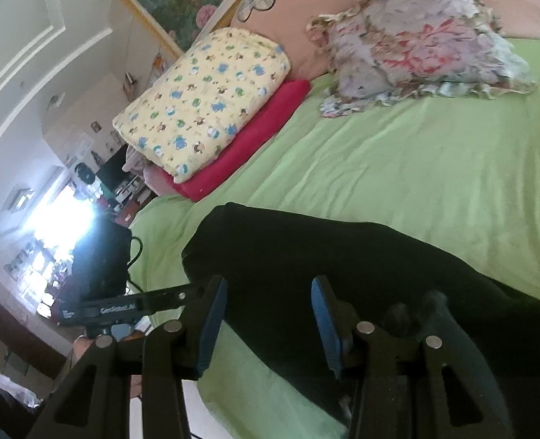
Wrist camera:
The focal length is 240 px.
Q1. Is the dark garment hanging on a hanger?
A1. No, it's lying on the bed.

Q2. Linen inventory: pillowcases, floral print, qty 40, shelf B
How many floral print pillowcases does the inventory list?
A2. 40 pillowcases

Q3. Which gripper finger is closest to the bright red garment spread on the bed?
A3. The garment is black, not red.

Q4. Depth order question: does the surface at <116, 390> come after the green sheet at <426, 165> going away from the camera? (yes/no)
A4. no

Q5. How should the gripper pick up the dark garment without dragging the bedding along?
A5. Pinch just the garment's fabric near an edge and lift slowly, checking that the sheet isn't caught in the fingers.

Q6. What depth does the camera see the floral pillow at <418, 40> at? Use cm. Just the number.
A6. 26.0

